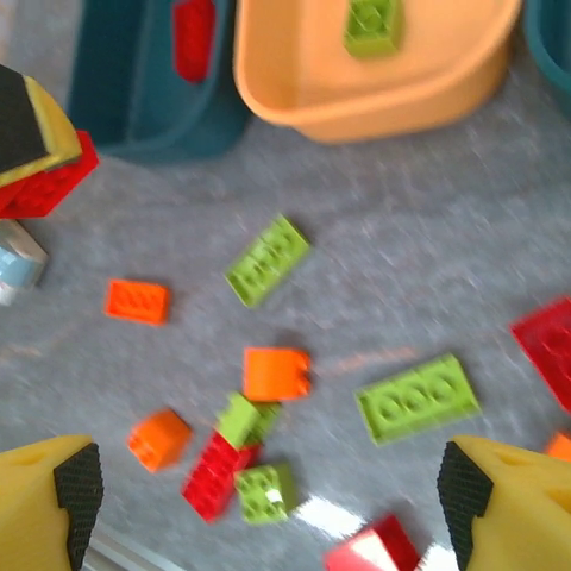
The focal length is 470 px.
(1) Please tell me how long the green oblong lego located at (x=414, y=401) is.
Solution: around 6.4 cm
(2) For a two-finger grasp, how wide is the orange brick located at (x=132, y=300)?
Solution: around 3.2 cm
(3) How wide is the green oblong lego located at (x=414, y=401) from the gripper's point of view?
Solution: around 3.3 cm
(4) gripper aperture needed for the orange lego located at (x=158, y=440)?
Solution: around 4.2 cm
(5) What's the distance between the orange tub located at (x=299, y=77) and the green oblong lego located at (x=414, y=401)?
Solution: around 24.0 cm
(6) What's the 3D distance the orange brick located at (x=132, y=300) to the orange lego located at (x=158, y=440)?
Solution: around 12.0 cm
